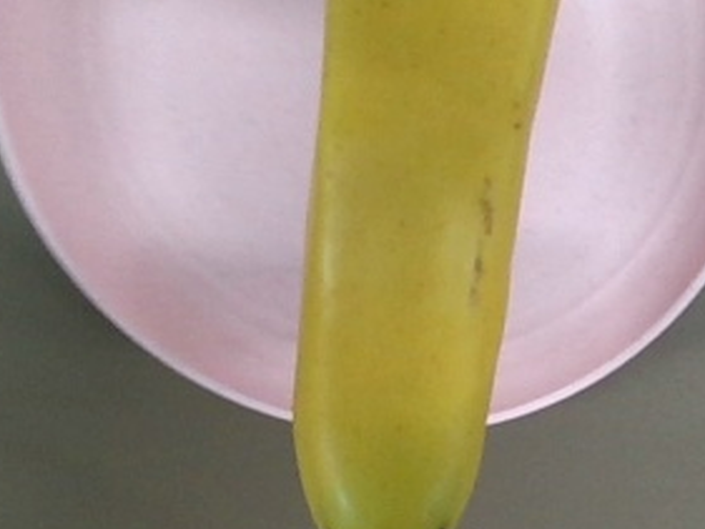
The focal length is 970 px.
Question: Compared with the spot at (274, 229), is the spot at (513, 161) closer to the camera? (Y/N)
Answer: Y

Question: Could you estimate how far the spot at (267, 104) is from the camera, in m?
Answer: 0.257 m

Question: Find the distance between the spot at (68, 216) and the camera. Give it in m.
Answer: 0.270 m

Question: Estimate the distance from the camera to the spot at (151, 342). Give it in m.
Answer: 0.277 m

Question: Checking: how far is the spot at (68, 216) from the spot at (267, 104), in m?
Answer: 0.062 m

